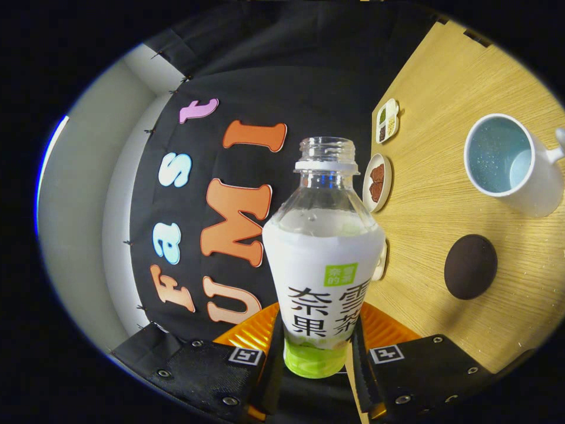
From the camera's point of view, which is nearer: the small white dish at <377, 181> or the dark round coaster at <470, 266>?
That would be the dark round coaster.
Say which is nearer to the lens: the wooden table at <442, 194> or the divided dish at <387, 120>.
It's the wooden table.
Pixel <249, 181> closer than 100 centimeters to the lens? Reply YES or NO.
YES.
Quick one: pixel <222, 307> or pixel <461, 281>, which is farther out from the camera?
pixel <222, 307>
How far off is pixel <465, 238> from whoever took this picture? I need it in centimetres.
16.2 centimeters from the camera.
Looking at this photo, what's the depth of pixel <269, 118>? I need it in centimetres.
The camera is 73.0 centimeters from pixel <269, 118>.
